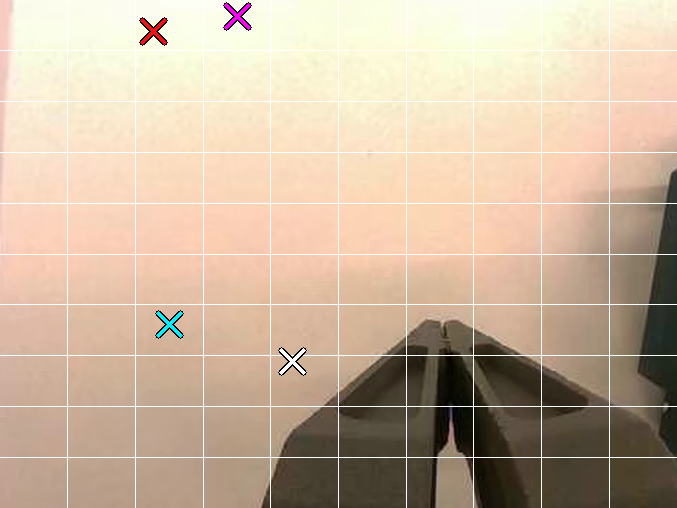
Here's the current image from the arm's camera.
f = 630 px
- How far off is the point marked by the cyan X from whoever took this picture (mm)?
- 449 millimeters
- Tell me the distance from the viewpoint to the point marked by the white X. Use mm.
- 433 millimeters
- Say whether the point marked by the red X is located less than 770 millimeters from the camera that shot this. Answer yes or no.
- Yes
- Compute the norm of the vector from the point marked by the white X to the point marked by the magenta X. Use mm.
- 255 millimeters
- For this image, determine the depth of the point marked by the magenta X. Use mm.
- 471 millimeters
